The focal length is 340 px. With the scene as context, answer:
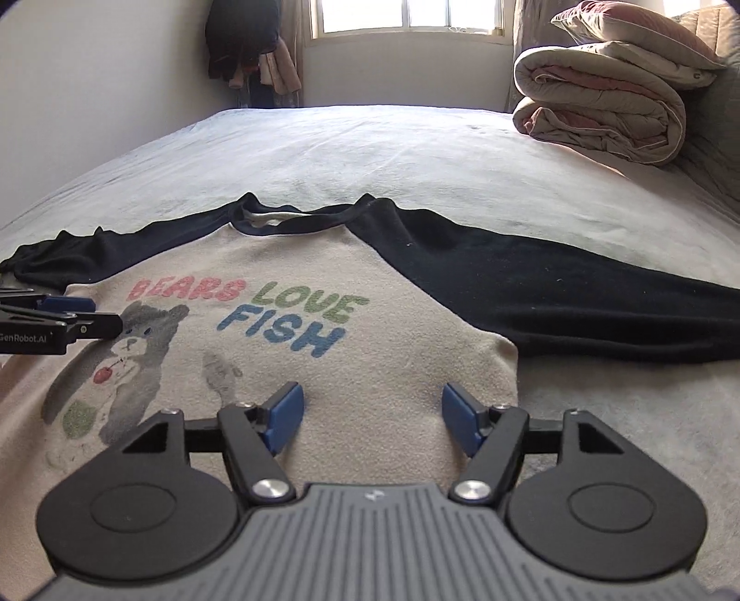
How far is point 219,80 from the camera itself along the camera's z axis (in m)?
2.046

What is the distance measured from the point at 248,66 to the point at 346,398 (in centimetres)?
264.1

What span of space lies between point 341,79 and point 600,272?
2.577 meters

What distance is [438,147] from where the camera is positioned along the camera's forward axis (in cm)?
59.0

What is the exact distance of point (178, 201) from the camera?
0.437 metres

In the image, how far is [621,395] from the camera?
0.153 metres

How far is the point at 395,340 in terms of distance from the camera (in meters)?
0.191

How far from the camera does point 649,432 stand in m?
0.131

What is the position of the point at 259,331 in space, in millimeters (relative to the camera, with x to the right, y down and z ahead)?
(-68, 15, 202)

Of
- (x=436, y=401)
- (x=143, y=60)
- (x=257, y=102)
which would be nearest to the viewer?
(x=436, y=401)

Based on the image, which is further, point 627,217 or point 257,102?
point 257,102

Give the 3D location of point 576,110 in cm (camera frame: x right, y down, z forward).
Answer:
(53.8, -51.9, 67.7)

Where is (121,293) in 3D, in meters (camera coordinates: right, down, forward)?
(-0.222, -0.013, 0.247)

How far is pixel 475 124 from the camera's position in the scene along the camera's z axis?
84.5 cm

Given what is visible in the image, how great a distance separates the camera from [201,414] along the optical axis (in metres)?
0.155

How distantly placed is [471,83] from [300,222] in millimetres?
2316

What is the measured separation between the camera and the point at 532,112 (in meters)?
0.746

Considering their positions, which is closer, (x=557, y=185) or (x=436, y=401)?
(x=436, y=401)

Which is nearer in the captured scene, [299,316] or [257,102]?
[299,316]

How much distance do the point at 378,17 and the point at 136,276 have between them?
8.860 feet

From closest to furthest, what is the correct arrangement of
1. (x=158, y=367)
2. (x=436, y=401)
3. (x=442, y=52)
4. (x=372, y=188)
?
1. (x=436, y=401)
2. (x=158, y=367)
3. (x=372, y=188)
4. (x=442, y=52)

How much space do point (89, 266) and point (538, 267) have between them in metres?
0.451

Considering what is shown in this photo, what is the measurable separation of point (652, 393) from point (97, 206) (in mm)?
828
